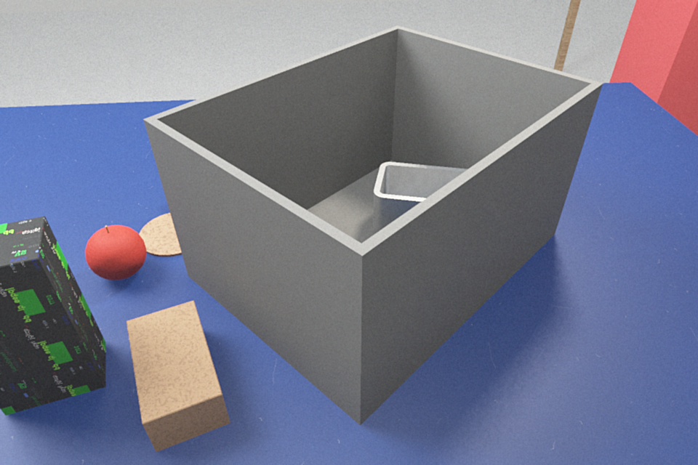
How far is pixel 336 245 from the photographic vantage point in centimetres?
37.3

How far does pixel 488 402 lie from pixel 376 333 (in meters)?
0.167

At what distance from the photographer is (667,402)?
512mm

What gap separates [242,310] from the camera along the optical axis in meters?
0.575

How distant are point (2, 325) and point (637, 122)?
1037 mm

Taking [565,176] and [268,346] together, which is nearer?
[268,346]

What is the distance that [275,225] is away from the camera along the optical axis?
425 millimetres

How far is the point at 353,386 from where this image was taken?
464 mm

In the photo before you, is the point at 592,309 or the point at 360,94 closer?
the point at 592,309

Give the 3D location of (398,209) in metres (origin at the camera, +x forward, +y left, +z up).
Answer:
(0.662, -0.063, 0.030)

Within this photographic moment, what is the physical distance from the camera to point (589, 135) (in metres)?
0.934

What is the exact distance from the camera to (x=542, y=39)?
391.7 cm

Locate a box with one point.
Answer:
(43, 322)

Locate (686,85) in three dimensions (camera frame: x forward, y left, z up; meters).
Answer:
(1.518, -0.997, 0.435)

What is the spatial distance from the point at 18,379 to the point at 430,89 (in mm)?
607

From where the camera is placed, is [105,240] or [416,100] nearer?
[105,240]

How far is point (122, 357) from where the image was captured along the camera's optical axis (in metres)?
0.559

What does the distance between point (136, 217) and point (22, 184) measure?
0.753 feet
